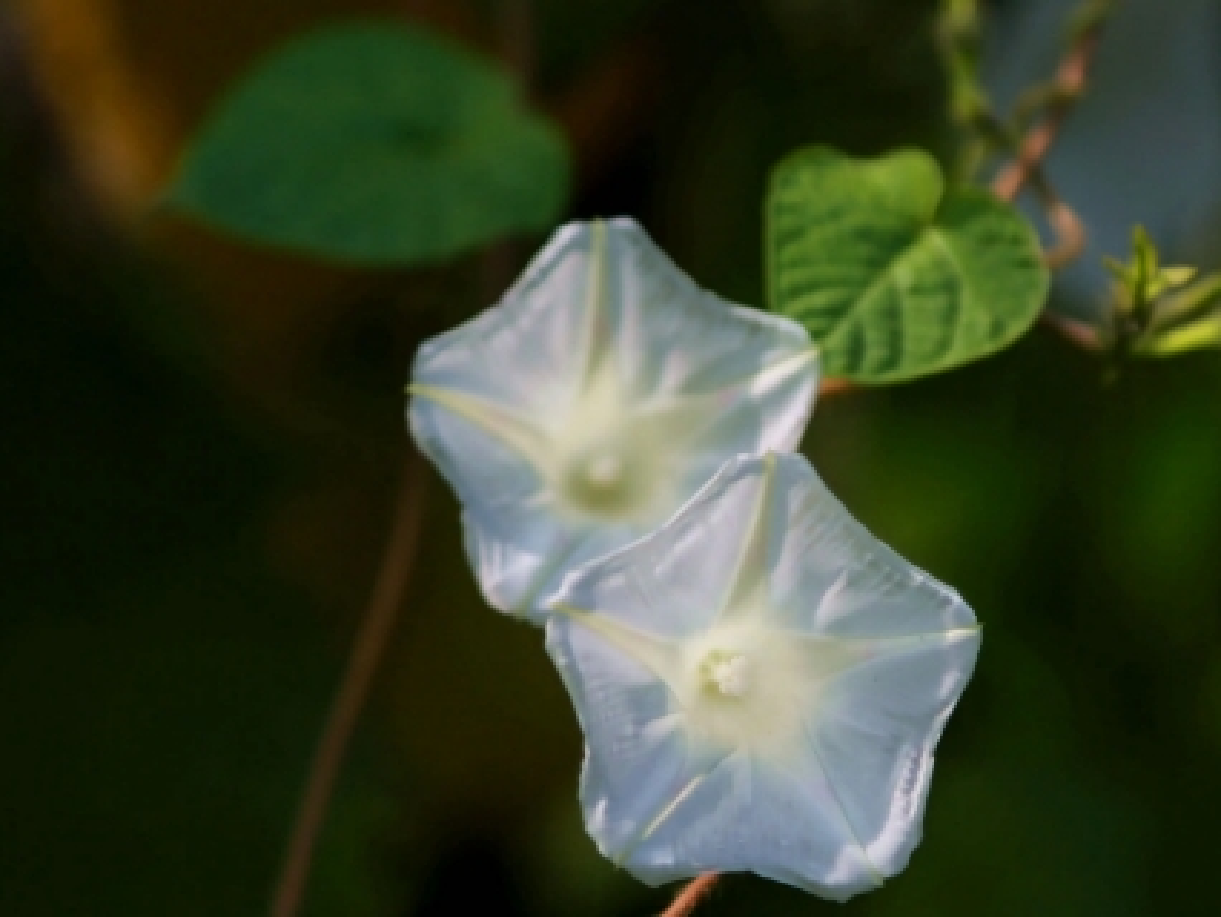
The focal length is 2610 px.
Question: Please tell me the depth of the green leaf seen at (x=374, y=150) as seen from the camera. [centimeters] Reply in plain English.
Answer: It's 17.4 cm away.

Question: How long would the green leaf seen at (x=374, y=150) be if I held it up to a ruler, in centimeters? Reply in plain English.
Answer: I'd say 2.5 cm.

